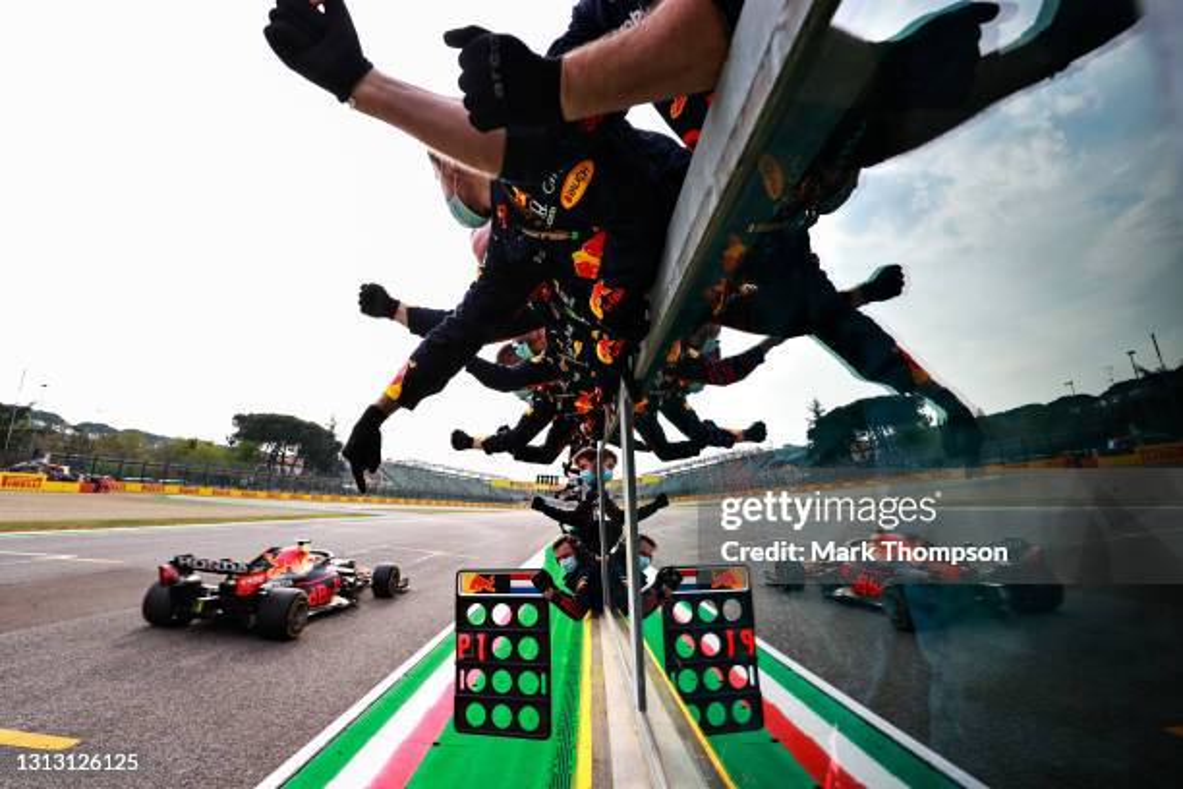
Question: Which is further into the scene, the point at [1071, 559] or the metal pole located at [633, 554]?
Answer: The metal pole located at [633, 554].

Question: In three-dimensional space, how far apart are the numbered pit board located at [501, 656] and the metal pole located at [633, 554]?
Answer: Approximately 3.9 ft.

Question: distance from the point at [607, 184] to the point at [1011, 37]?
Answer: Approximately 4.2 ft.

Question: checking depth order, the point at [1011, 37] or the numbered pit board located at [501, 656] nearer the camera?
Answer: The point at [1011, 37].

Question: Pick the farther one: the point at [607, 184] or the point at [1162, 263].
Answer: The point at [607, 184].

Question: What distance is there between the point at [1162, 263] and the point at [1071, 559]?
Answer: Approximately 2.3 ft.

